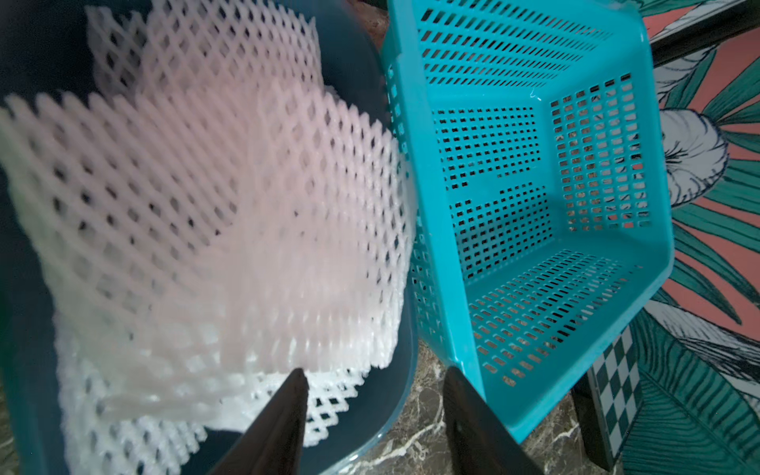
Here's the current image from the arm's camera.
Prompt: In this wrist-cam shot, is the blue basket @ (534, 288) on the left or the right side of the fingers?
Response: right

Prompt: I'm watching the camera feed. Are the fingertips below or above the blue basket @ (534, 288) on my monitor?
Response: below

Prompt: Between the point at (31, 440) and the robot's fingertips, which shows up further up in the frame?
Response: the robot's fingertips

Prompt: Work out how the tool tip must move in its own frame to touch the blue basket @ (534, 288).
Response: right by 16.7 centimetres / down by 8.6 centimetres / forward by 15.8 centimetres

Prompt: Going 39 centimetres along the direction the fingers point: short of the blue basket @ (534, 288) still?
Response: no

